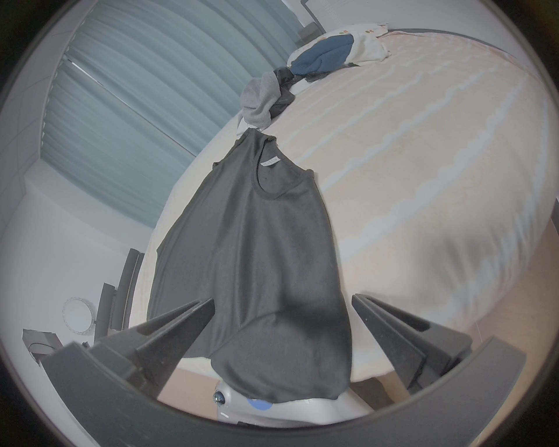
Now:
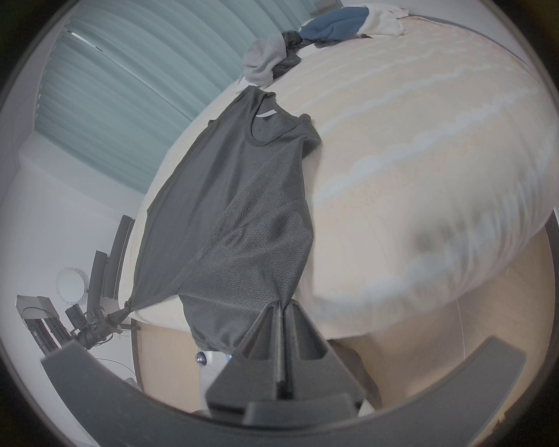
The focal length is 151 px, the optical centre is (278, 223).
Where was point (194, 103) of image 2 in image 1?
[194, 138]
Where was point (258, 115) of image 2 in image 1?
[262, 163]
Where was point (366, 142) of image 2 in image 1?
[372, 200]
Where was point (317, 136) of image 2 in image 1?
[324, 193]
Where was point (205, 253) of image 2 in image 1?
[227, 309]
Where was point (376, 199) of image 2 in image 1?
[385, 262]
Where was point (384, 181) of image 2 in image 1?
[392, 243]
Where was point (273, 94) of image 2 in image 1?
[274, 138]
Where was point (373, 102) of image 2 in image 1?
[375, 150]
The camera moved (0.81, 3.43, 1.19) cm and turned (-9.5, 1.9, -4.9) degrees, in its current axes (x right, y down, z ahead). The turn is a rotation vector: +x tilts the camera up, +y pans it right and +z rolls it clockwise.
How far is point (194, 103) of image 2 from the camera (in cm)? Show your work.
In image 1: (194, 138)
Lens distortion: too large to triangulate
Depth: about 112.8 cm
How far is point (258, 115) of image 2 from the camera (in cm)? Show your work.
In image 1: (262, 163)
Lens distortion: too large to triangulate
Depth: about 23.0 cm
